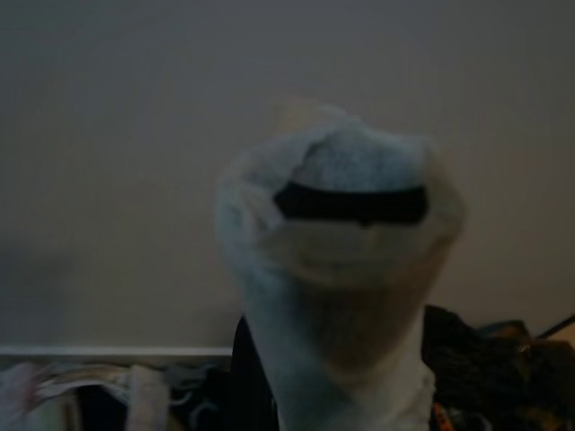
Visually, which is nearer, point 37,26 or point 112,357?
point 37,26

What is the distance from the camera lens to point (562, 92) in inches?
14.89

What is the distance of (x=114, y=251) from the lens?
0.474 meters

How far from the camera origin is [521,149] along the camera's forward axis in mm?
425

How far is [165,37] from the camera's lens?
0.303m

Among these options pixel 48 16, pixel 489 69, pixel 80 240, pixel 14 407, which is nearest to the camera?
pixel 48 16

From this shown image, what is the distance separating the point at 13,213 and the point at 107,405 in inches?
15.97

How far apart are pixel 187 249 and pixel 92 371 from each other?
0.345 meters

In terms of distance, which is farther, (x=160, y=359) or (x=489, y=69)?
(x=160, y=359)

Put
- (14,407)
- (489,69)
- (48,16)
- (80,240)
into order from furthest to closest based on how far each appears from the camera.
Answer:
1. (14,407)
2. (80,240)
3. (489,69)
4. (48,16)

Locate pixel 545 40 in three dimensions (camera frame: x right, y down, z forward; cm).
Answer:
(23.3, -16.0, 33.8)

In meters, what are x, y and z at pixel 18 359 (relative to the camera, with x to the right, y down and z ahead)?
(-0.469, 0.249, 0.621)

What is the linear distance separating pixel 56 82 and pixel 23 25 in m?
0.046

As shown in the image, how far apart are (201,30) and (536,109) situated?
349 mm

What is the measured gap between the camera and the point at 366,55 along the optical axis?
330 millimetres

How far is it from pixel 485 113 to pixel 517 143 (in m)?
0.068

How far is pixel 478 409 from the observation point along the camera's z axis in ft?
2.182

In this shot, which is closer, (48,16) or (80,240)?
(48,16)

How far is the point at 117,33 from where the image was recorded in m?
0.297

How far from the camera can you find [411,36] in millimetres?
323

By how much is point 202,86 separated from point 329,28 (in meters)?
0.123

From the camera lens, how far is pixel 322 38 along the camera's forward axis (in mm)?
317

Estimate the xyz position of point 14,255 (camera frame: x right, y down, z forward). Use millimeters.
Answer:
(-352, 53, 459)
